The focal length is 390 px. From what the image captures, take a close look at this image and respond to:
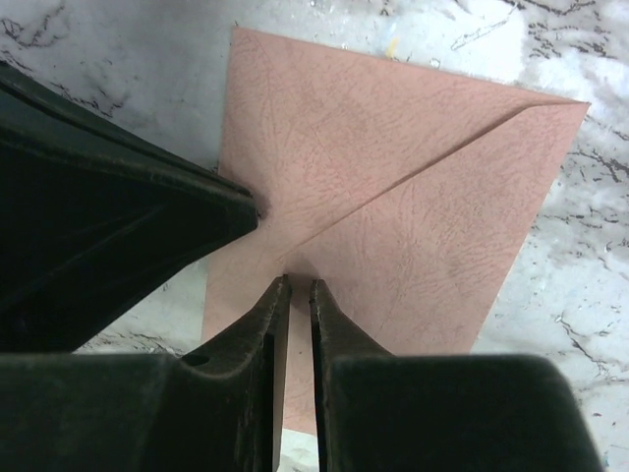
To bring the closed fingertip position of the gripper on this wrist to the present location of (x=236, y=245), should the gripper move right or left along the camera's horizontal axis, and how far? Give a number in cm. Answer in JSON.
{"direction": "left", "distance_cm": 2.6}

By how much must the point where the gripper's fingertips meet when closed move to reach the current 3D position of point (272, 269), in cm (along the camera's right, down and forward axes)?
(-1.2, -0.7, 0.2)

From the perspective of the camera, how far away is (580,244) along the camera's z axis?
13.4cm

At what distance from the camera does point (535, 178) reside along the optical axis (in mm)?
126

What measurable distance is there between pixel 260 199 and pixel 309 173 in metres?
0.02

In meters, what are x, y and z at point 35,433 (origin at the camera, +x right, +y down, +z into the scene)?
(-0.023, 0.016, 0.031)

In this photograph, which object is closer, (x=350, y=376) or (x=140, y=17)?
(x=350, y=376)

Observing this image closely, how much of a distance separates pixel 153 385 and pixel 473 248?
0.12 meters

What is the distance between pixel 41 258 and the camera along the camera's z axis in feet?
0.29

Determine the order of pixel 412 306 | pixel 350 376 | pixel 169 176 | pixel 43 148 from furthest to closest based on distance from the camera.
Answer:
pixel 412 306, pixel 169 176, pixel 43 148, pixel 350 376

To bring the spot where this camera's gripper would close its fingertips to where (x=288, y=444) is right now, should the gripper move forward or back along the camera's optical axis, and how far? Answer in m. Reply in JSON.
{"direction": "forward", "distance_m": 0.041}

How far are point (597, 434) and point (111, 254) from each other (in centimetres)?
20.5

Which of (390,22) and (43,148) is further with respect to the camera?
(390,22)

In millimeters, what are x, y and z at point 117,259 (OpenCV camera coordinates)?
(-55, 6, 105)

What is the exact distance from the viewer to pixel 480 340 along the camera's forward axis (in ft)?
0.51

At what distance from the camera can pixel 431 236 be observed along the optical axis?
13.8 centimetres

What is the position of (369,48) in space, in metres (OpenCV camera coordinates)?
(0.016, -0.059, 0.118)

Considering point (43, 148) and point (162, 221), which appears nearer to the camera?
point (43, 148)

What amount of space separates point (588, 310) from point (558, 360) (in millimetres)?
25

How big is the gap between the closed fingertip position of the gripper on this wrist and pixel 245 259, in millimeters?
25

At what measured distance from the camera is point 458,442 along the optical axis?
0.098 ft

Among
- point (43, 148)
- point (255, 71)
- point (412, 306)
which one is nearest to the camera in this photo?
point (43, 148)

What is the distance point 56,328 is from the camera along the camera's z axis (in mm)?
99

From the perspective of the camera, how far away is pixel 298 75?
0.404 ft

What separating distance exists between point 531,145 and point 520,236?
0.104ft

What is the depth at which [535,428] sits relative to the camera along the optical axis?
0.100 feet

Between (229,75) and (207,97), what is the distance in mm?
11
